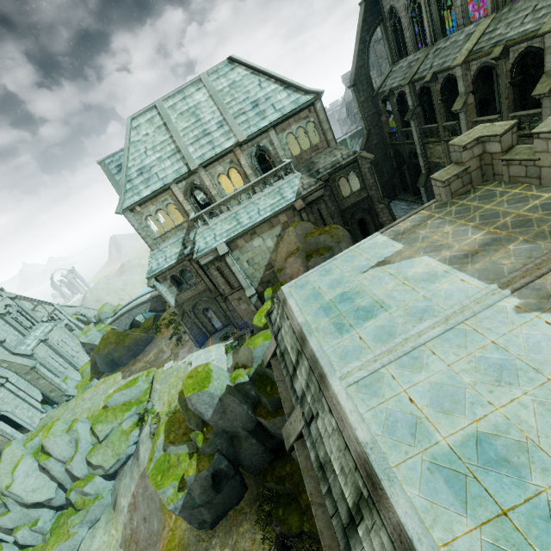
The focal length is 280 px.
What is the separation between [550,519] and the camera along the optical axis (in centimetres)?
338

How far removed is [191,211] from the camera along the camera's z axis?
23.5 m

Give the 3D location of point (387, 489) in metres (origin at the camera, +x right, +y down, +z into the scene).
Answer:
(1.76, 3.35, 4.31)

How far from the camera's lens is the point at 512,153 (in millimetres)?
8977

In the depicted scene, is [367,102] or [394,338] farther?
[367,102]

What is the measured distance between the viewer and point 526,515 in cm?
349

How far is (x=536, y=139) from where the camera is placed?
26.1ft

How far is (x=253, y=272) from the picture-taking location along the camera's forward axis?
23516 mm

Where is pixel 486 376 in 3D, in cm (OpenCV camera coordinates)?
(381, 182, 497)

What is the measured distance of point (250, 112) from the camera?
22500 mm

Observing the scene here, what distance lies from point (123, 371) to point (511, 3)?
45.7m

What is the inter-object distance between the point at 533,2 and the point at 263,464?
32.0 meters

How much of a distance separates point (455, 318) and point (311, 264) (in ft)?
46.4

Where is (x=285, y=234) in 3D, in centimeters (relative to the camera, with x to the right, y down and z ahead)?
(74, -307, 2069)

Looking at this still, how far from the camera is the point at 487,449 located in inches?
164

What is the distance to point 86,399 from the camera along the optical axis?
3038cm

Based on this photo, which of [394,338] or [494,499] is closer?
[494,499]

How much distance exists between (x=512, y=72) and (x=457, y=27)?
807 centimetres

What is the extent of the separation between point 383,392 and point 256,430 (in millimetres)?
13358

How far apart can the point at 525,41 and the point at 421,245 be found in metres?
17.4

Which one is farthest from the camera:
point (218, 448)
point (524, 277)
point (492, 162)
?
point (218, 448)

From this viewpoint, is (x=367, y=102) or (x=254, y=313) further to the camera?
(x=367, y=102)

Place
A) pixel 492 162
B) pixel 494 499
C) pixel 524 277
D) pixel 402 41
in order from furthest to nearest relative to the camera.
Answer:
pixel 402 41 > pixel 492 162 > pixel 524 277 > pixel 494 499
